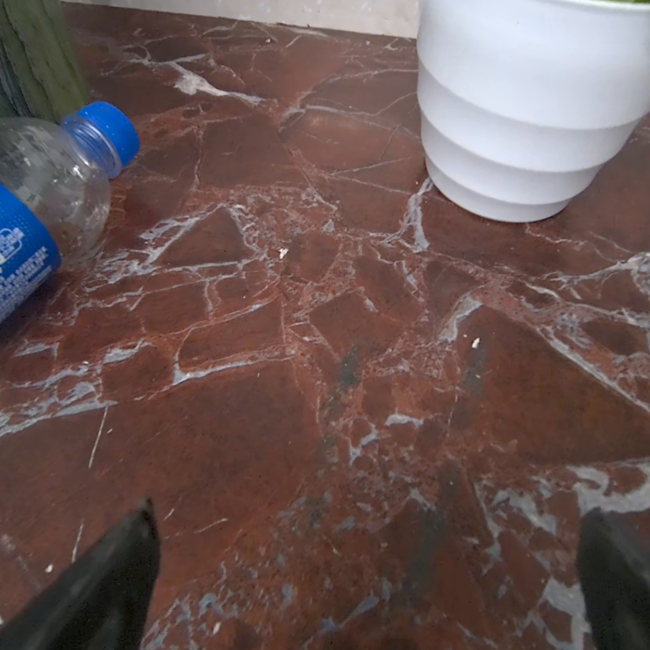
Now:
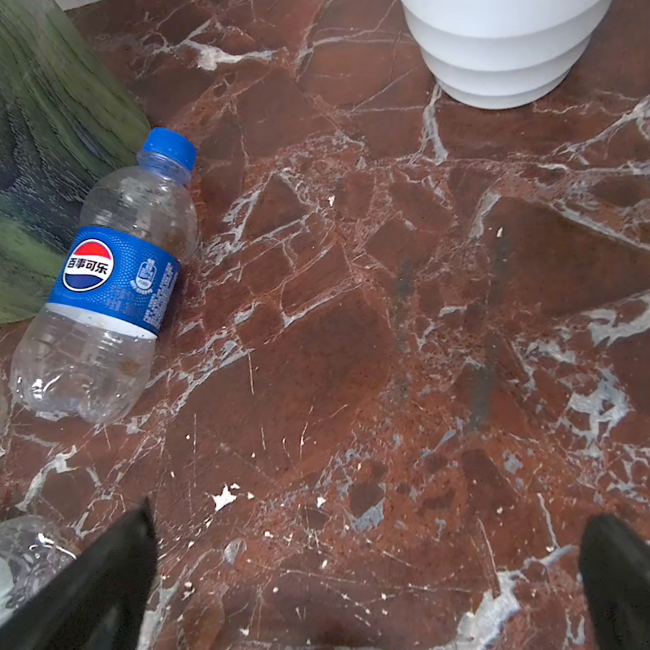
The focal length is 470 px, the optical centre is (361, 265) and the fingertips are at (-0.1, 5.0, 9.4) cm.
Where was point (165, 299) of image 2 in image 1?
[17, 294]
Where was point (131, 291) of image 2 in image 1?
out of view
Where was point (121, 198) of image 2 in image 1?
[14, 149]
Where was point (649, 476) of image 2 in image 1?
out of view
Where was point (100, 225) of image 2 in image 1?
out of view
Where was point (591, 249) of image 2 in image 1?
[581, 391]
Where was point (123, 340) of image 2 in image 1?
out of view
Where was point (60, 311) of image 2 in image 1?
out of view
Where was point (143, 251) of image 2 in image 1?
[14, 216]
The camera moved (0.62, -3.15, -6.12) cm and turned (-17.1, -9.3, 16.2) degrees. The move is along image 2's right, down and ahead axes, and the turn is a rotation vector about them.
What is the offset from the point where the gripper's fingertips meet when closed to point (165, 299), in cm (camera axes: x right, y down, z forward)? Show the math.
Match in image 1: (17, 294)
Lens distortion: small
Without the rotation = (17, 294) rotated by (17.1, 9.3, -16.2) degrees = (123, 234)
Shift in y = 234 - 299 = -65 px
Pixels from centre = 234 - 265 = -31 px
Depth = (focal length * move down - pixels from centre * move ahead) / shift = (470 * (-3.15) - (-31) * (-6.12)) / (-65) = (-1480.5 - 189.72) / (-65) = -1670.22 / (-65) = 25.7 cm
Right of the camera: about -10.7 cm
Down from the camera: about 1.7 cm
From the fingertips = (right, down, depth) - fingertips = (-10.7, 1.7, 25.7) - (-0.1, 5.0, 9.4) = (-10.6, -3.3, 16.3) cm
Between the fingers? no
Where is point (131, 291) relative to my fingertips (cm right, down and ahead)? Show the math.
Match in image 1: out of view, so can't triangulate
Depth: about 24.5 cm
Right of the camera: about -12.0 cm
Down from the camera: about 1.2 cm
From the fingertips = (right, down, depth) - fingertips = (-12.0, 1.2, 24.5) - (-0.1, 5.0, 9.4) = (-11.9, -3.8, 15.1) cm
Between the fingers? no
